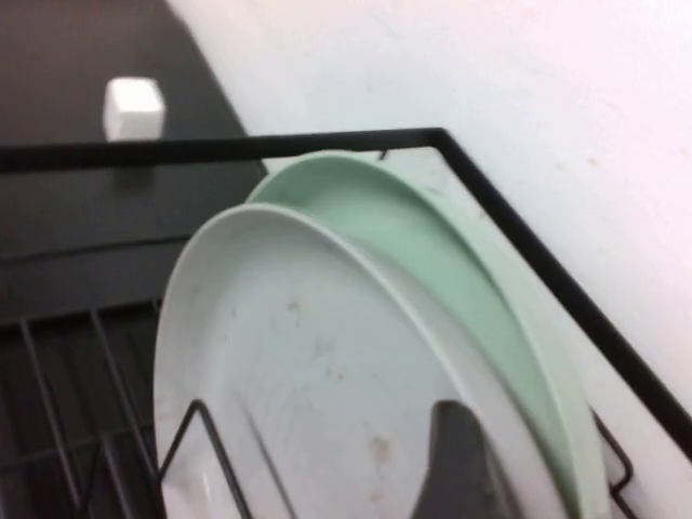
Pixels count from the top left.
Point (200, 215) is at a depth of 39 centimeters.
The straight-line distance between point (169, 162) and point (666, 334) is 20 centimeters.
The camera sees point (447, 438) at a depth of 10 centimeters.
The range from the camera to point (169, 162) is 25 centimeters.
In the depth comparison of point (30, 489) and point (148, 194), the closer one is point (30, 489).
